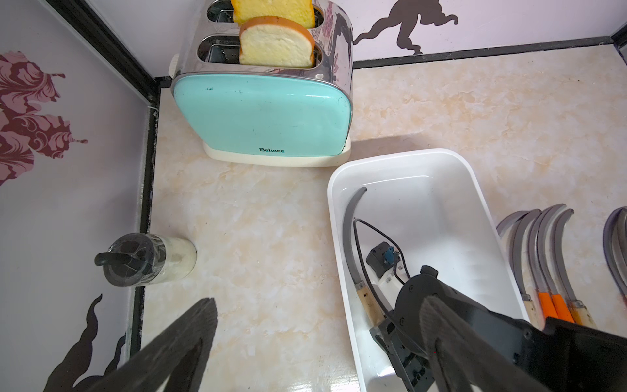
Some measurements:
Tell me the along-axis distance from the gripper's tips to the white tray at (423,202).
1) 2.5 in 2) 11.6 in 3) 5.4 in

2

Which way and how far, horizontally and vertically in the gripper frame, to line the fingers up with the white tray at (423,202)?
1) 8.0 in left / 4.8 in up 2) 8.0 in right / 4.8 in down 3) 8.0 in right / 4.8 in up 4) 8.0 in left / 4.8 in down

2

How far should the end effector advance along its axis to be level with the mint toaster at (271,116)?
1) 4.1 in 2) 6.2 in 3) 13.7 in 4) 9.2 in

4

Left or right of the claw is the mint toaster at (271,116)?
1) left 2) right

1

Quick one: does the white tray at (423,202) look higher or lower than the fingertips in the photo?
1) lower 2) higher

2

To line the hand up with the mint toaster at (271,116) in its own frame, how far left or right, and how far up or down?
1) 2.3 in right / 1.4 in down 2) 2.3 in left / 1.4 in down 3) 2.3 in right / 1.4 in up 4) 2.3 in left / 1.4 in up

4

